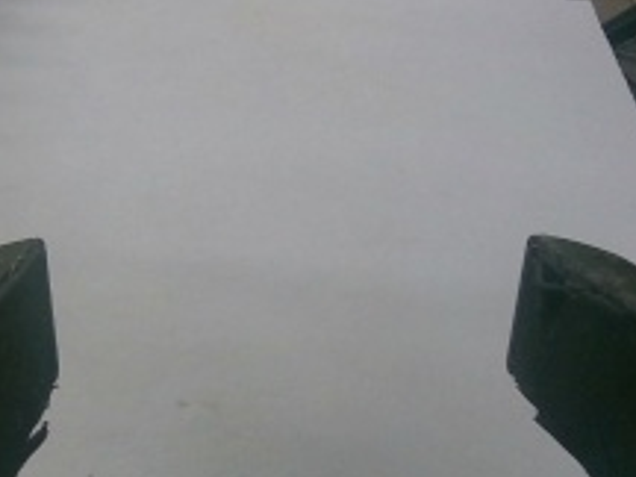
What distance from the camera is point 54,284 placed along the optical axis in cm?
17.2

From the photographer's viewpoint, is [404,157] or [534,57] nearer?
[404,157]

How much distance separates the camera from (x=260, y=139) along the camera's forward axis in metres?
0.220

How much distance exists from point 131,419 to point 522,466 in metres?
0.093

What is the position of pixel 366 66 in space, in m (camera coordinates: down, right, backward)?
(-0.065, 0.017, -0.253)

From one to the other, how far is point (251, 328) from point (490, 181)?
0.095 m

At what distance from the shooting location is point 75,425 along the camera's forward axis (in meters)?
0.145

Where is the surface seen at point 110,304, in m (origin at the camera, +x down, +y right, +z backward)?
(0.018, -0.057, -0.169)

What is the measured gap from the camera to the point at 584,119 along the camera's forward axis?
240mm

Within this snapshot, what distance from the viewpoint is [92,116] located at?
8.75 inches

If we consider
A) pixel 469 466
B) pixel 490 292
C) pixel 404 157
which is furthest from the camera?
pixel 404 157

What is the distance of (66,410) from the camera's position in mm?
147

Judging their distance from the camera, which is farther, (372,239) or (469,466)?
(372,239)

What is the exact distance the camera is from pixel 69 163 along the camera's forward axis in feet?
0.674

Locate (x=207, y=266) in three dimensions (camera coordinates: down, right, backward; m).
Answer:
(0.008, -0.032, -0.181)

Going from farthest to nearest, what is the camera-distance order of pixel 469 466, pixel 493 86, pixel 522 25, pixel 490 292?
pixel 522 25 > pixel 493 86 > pixel 490 292 > pixel 469 466

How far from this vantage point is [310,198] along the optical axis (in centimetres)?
20.3

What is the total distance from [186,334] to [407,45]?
0.156 m

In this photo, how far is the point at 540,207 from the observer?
20.9 centimetres

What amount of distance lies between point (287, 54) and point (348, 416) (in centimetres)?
15.4

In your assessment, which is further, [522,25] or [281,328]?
[522,25]

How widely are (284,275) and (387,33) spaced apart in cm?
13.2

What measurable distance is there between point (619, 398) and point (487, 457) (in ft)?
0.253
